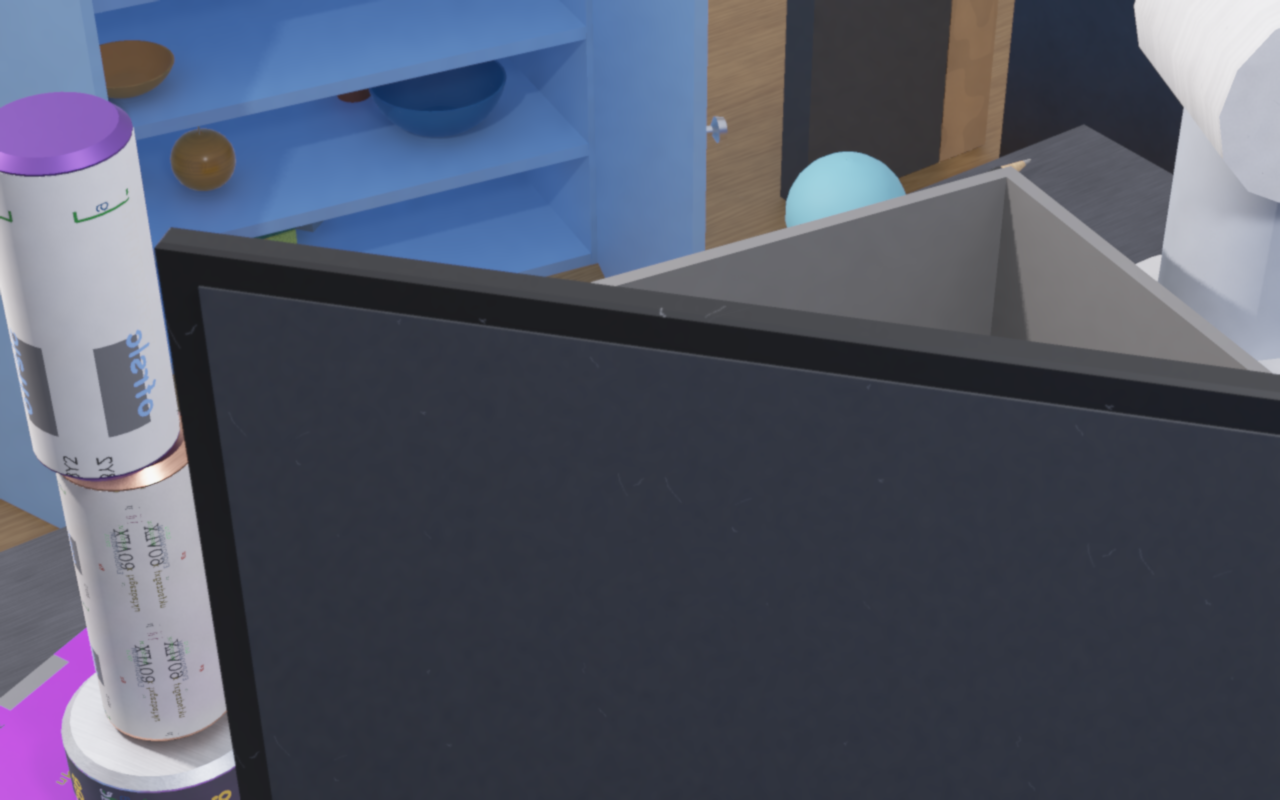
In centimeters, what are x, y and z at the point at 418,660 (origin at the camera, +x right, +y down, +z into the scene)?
(-5.0, 5.9, 51.7)

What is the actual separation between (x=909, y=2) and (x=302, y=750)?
2.502 metres

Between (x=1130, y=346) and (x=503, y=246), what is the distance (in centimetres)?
190.6

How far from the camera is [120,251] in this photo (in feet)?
2.520

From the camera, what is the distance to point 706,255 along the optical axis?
1081 mm

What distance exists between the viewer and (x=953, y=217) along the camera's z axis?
113.7 cm

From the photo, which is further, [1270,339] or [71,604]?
[1270,339]

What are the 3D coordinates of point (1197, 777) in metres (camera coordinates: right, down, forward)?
(0.118, 0.080, 0.480)

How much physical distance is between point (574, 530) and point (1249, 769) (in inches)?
5.91

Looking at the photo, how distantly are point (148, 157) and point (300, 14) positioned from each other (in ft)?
0.857

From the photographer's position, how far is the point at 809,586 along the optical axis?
476 millimetres

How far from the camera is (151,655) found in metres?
0.869

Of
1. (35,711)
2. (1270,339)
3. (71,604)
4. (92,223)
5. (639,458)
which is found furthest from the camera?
(1270,339)

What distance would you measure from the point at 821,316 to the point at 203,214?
7.629 feet

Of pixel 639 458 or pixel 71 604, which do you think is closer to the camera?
pixel 639 458

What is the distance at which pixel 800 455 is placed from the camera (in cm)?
45.6

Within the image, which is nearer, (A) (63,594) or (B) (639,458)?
(B) (639,458)

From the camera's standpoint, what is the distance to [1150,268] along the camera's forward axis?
1226mm

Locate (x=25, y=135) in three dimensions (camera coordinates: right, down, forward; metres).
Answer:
(-0.204, -0.088, 0.752)

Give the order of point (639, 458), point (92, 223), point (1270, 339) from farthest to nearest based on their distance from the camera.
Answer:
point (1270, 339), point (92, 223), point (639, 458)

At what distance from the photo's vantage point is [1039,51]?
8.628ft

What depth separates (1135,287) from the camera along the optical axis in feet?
3.488

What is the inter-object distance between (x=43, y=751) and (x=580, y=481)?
1.780 feet
